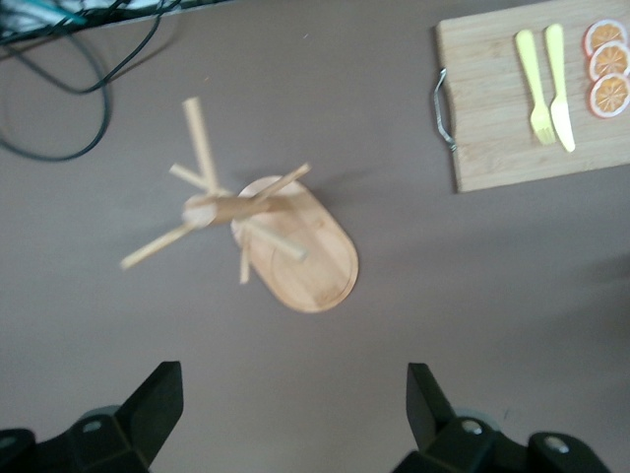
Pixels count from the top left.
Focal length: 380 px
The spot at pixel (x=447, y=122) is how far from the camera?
~0.547 m.
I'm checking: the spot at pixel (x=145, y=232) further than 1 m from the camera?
No.
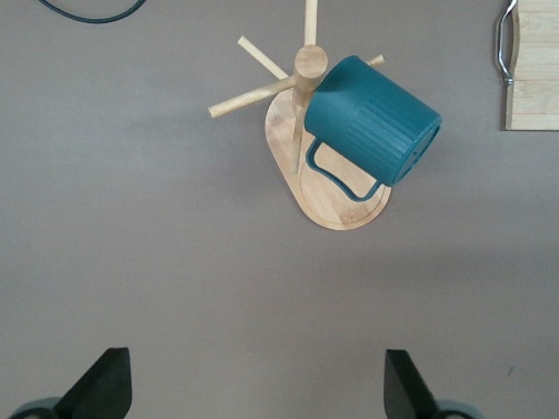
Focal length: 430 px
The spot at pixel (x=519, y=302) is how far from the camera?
~0.628 m.
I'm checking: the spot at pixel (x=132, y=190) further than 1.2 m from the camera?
No.
